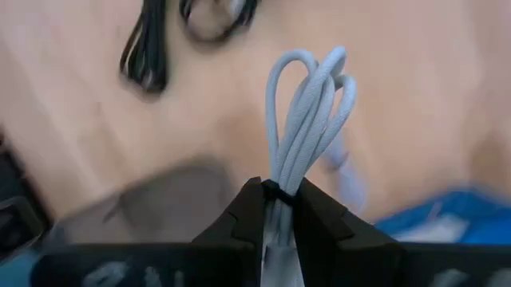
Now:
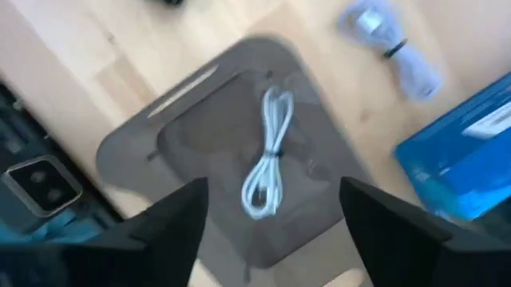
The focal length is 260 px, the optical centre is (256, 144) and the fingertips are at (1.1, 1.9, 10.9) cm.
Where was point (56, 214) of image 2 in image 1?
[11, 257]
